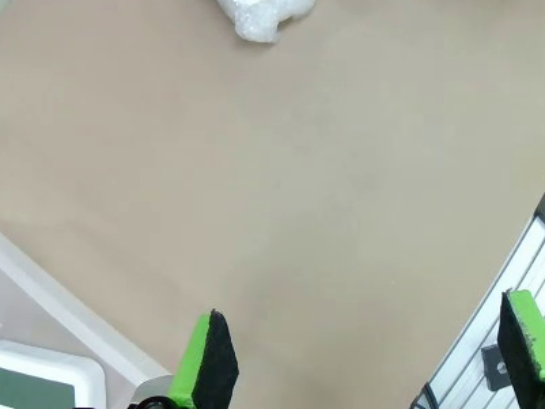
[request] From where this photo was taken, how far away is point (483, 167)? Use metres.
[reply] 0.443 m
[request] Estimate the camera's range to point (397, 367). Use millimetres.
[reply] 438 mm
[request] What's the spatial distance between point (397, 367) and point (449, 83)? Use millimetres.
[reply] 280 mm
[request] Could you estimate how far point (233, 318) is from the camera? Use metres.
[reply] 0.447 m
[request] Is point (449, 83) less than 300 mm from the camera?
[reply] no
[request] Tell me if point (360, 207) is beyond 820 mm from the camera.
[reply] no
